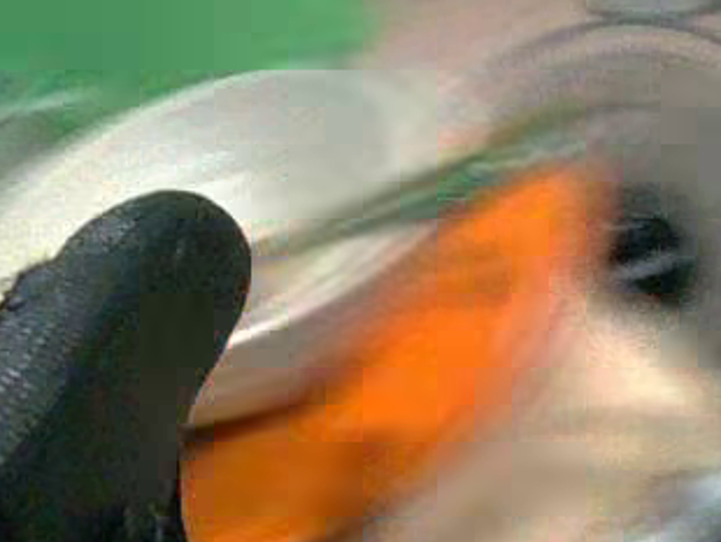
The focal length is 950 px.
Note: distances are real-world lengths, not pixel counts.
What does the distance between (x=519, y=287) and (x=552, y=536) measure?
0.079 meters

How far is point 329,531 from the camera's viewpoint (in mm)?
276

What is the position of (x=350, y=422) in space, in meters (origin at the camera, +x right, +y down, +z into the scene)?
(-0.003, 0.046, 0.298)

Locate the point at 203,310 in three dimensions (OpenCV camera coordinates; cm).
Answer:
(-1.5, 0.4, 9.3)

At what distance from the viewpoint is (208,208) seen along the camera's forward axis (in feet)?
0.316

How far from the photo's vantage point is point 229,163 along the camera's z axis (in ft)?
1.201

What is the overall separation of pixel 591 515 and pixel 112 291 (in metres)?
0.207

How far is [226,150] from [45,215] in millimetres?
69

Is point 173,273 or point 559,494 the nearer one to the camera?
point 173,273

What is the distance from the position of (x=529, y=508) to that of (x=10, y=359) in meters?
0.215

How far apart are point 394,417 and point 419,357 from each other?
0.021 meters

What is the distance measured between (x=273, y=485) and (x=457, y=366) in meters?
0.065

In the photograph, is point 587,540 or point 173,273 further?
point 587,540

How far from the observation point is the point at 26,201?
1.168 feet

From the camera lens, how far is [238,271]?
0.334 ft

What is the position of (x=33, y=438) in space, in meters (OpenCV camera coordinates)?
(-0.021, 0.011, 0.066)

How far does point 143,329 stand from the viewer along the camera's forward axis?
0.079 metres

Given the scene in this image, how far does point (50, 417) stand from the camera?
6.7 centimetres

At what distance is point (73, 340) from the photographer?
7.3 cm

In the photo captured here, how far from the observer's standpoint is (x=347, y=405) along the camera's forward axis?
302mm
